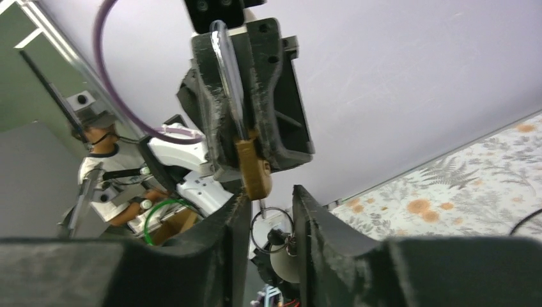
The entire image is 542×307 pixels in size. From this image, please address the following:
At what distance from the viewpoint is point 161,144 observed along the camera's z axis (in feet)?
1.513

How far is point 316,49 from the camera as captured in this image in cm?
66.6

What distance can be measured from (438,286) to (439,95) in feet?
2.616

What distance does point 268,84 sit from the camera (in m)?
0.137

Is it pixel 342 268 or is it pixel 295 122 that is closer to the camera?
pixel 342 268

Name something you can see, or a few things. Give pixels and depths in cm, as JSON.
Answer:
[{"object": "key", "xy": [275, 237], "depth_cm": 50.2}]

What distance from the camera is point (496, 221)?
0.467 metres

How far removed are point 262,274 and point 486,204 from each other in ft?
1.419

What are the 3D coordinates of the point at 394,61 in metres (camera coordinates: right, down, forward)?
(0.293, -0.231, 0.669)

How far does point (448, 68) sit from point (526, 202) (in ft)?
1.172

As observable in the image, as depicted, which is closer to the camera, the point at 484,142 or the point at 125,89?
the point at 484,142

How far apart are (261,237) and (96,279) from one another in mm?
505

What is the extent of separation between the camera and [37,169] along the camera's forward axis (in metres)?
1.921

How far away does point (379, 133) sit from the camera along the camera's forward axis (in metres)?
0.746

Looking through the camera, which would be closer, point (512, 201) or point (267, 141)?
point (267, 141)

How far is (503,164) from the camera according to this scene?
0.558 m

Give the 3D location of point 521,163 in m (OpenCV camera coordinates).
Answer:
(0.488, 0.013, 0.537)

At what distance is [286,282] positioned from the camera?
1.783 feet
